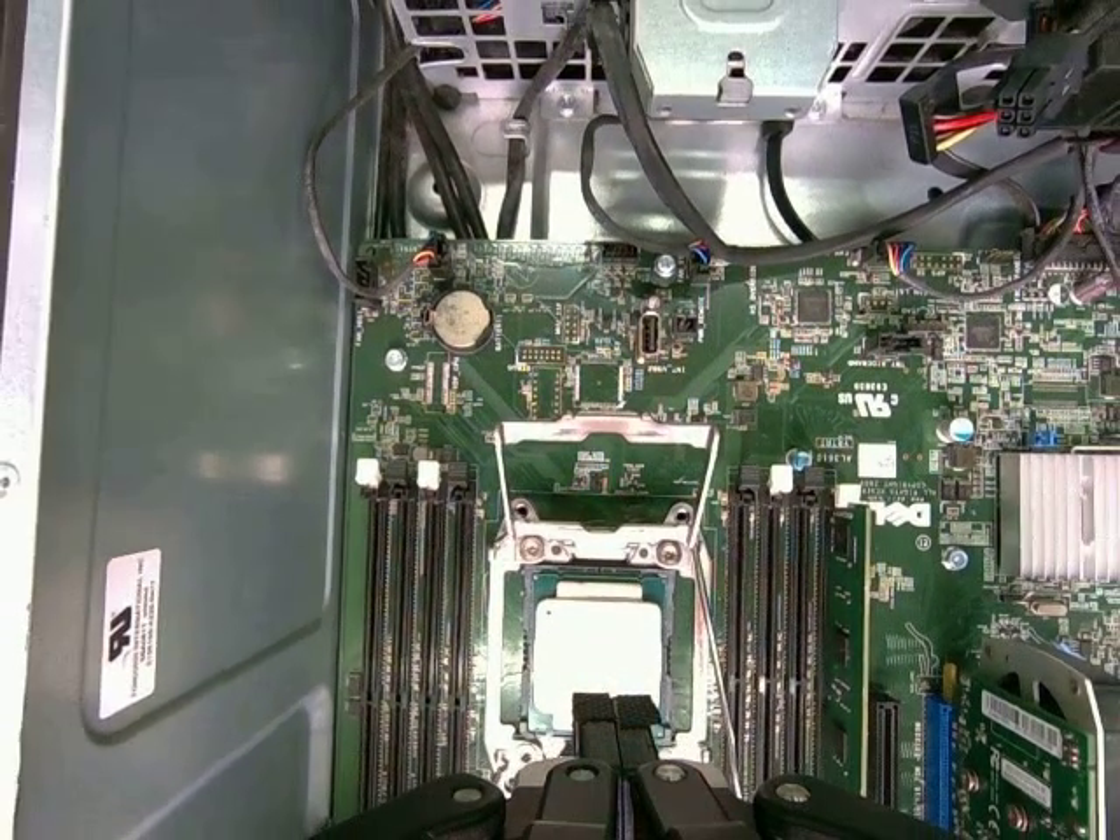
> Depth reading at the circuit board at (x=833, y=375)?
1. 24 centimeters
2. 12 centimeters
1
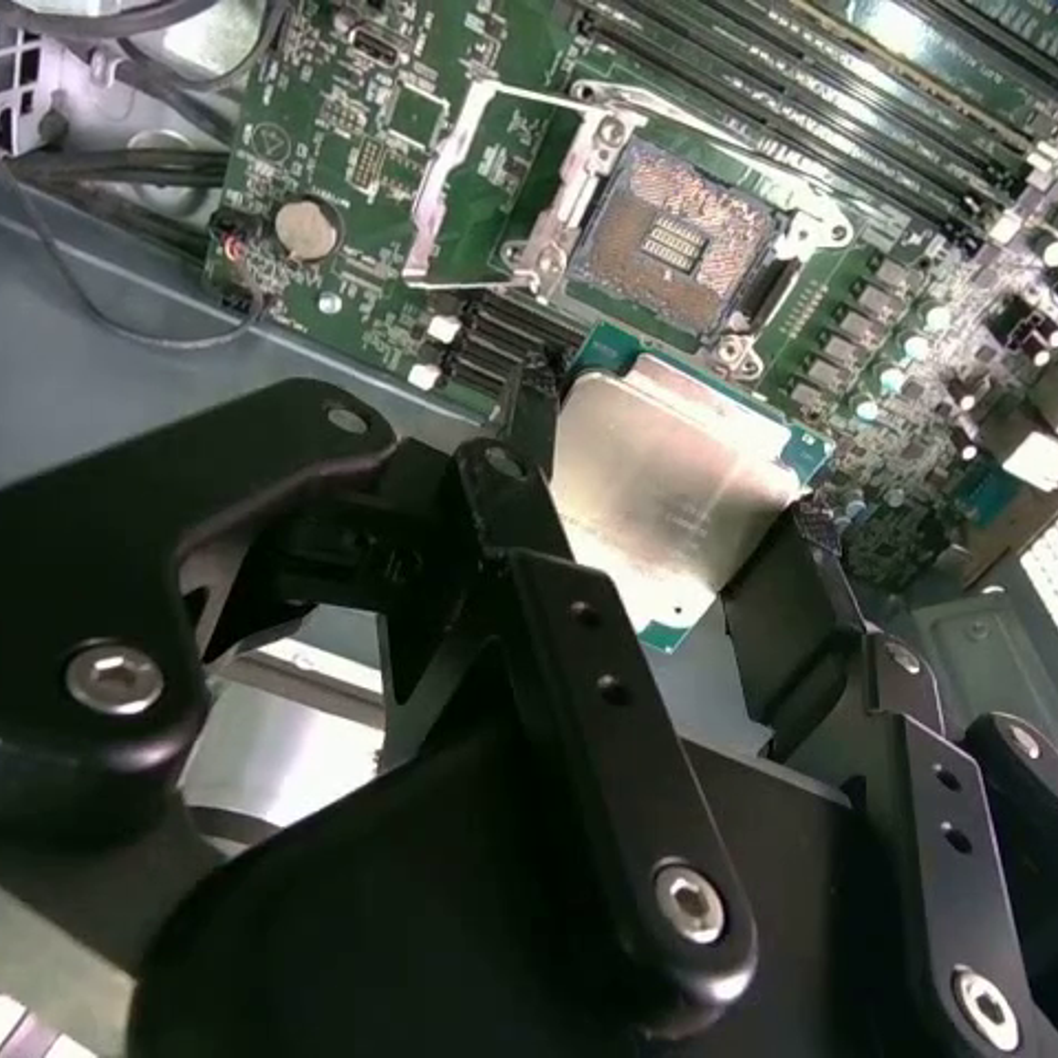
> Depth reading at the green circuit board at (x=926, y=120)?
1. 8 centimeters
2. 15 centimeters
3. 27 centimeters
3
